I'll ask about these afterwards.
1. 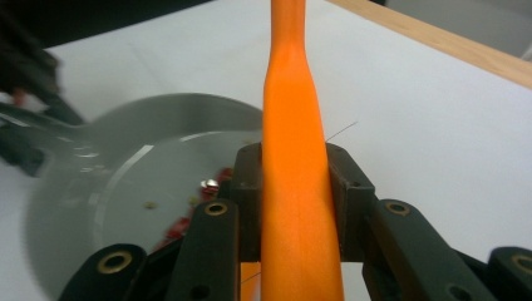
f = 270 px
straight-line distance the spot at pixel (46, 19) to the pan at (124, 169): 28.0 centimetres
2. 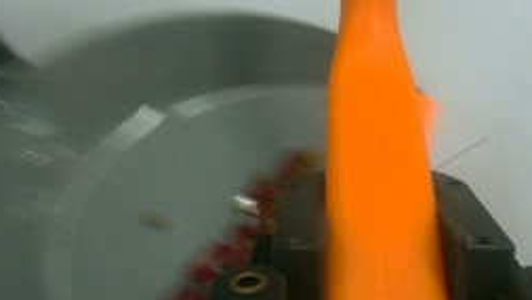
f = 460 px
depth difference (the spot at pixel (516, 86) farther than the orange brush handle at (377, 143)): 10.7 centimetres
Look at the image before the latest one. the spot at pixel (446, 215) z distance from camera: 19.2 centimetres
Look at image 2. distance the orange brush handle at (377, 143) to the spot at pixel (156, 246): 11.3 centimetres
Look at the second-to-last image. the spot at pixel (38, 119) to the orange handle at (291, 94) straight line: 19.5 centimetres
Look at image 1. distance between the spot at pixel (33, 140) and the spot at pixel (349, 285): 23.5 centimetres
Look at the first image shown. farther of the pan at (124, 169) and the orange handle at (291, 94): the pan
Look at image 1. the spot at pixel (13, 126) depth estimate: 20.3 centimetres
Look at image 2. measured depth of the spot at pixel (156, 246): 18.1 centimetres
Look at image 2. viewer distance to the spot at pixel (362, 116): 10.7 centimetres
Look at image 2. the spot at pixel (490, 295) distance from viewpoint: 7.0 centimetres
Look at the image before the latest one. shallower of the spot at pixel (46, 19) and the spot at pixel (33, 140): the spot at pixel (33, 140)
